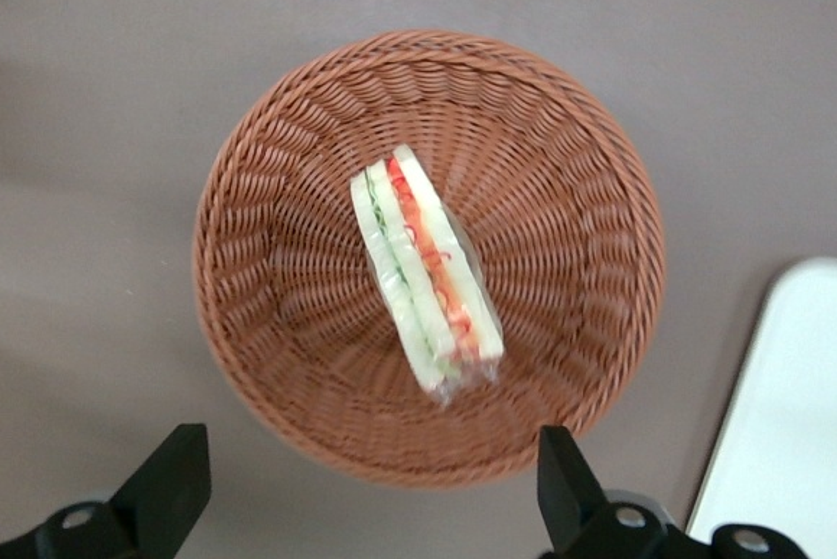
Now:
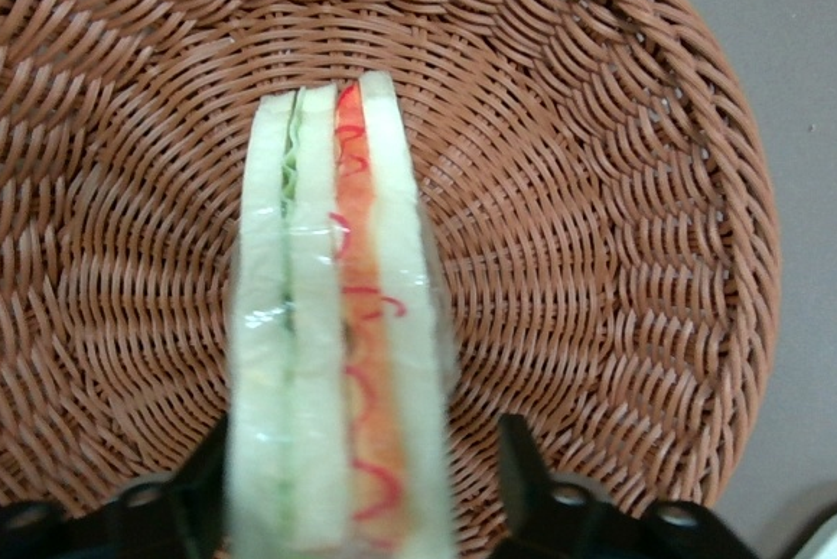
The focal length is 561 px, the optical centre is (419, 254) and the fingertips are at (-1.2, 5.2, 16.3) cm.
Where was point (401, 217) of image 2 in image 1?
[436, 215]
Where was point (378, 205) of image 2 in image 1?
[424, 213]
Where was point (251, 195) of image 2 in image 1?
[365, 230]
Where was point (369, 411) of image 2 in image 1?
[449, 302]
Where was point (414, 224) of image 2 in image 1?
[443, 216]
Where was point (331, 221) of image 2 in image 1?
[406, 229]
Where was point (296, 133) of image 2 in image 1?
[374, 192]
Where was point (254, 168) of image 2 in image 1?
[360, 217]
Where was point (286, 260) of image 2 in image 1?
[392, 254]
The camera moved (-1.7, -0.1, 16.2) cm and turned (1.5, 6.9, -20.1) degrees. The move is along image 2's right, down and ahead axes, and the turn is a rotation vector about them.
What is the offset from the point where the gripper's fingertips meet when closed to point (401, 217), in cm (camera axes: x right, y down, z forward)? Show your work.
Same point in image 1: (436, 215)
Lens distortion: small
Without the rotation = (436, 215) rotated by (-1.5, -6.9, 20.1) degrees = (380, 226)
Shift in x = 380 - 401 = -21 px
Pixels from centre = 380 - 419 = -39 px
Depth = (focal length * move right - pixels from centre * move ahead) / shift = (561 * (-1.7) - (-39) * 16.2) / (-21) = (-953.7 - (-631.8)) / (-21) = -321.9 / (-21) = 15.3 cm
Right of the camera = (x - centre x) * depth / focal length = (401 - 419) * 15.3 / 561 = -0.5 cm
Down from the camera = (y - centre y) * depth / focal length = (217 - 254) * 15.3 / 561 = -1.0 cm
Offset = (right, down, depth) - fingertips = (-0.5, -1.0, 15.3) - (-1.2, 5.2, 16.3) = (0.7, -6.2, -1.0) cm
If I closed now, would that point be between the fingertips? no
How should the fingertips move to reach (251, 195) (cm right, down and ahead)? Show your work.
Same point in image 1: (365, 230)
Lens distortion: small
Without the rotation = (365, 230) rotated by (-1.5, -6.9, 20.1) degrees = (306, 215)
Shift in x = 306 - 251 = 55 px
Pixels from centre = 306 - 419 = -113 px
Depth = (focal length * move right - pixels from centre * move ahead) / shift = (561 * (-1.7) - (-113) * 16.2) / 55 = (-953.7 - (-1830.6)) / 55 = 876.9 / 55 = 15.9 cm
Right of the camera = (x - centre x) * depth / focal length = (251 - 419) * 15.9 / 561 = -4.8 cm
Down from the camera = (y - centre y) * depth / focal length = (195 - 254) * 15.9 / 561 = -1.7 cm
Offset = (right, down, depth) - fingertips = (-4.8, -1.7, 15.9) - (-1.2, 5.2, 16.3) = (-3.6, -6.9, -0.4) cm
If I closed now, would that point be between the fingertips? no
